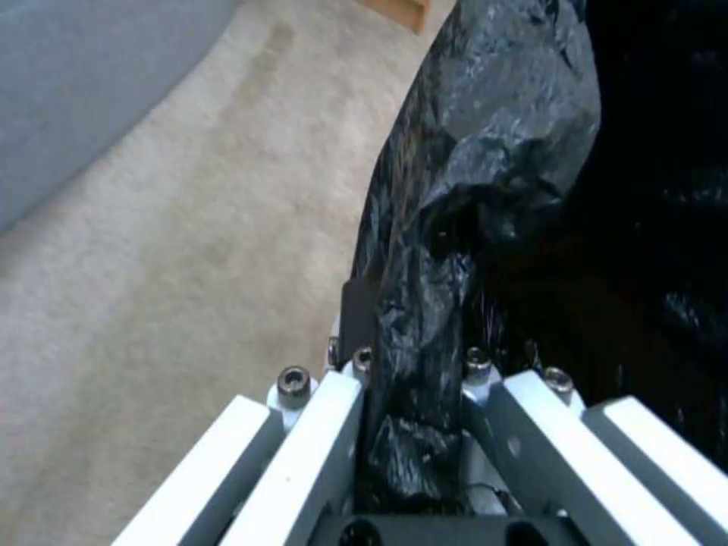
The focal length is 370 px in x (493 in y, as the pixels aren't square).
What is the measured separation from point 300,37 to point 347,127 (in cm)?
22.3

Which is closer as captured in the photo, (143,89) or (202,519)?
(202,519)

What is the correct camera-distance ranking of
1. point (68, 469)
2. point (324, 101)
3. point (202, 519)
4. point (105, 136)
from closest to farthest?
1. point (202, 519)
2. point (68, 469)
3. point (105, 136)
4. point (324, 101)

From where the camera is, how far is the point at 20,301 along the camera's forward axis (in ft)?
1.322

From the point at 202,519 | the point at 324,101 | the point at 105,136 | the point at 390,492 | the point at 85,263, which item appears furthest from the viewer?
the point at 324,101

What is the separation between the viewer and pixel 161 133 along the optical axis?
1.861 ft

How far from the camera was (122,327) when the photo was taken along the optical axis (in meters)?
0.422

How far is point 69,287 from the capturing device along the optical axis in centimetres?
42.5

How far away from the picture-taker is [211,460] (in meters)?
0.072

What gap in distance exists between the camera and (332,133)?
681 mm

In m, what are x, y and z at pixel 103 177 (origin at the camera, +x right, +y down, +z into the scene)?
(-0.357, -0.098, 0.503)

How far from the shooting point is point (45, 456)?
0.348m

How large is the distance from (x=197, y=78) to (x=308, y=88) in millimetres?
198

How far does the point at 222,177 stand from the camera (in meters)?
0.561

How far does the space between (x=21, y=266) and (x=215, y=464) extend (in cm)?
50.3

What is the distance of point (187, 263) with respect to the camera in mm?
482

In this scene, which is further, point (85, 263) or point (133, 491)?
point (85, 263)

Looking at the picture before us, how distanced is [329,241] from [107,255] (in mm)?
287

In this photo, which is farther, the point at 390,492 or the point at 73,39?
the point at 73,39

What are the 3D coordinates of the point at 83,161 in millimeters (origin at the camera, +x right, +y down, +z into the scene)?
(-376, -111, 491)

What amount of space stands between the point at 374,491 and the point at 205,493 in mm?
41

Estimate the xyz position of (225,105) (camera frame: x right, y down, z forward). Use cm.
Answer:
(-23.9, -21.5, 63.5)

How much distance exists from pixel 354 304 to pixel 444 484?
50mm
